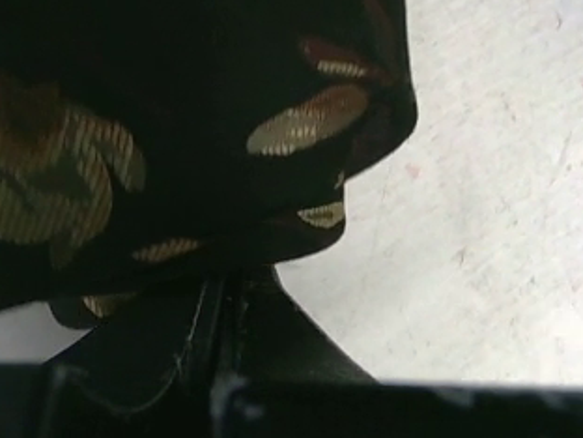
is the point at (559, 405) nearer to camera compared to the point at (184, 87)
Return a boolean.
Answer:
True
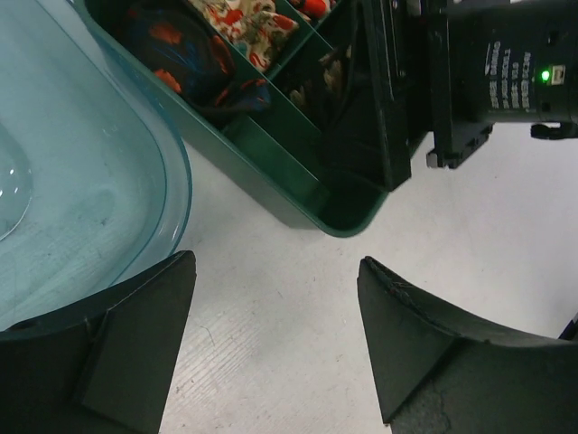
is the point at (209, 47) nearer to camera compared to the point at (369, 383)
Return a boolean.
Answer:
True
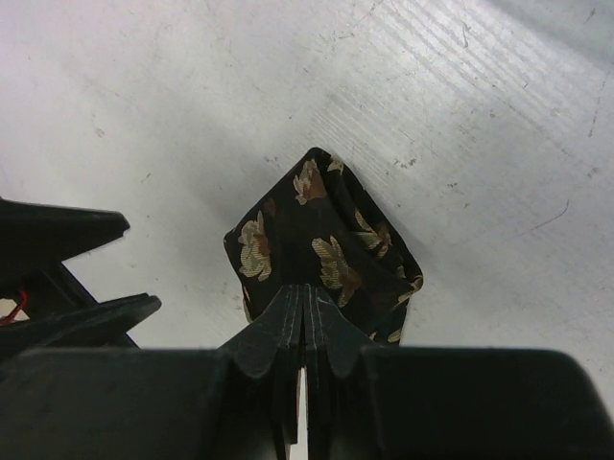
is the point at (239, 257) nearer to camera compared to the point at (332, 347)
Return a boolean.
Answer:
False
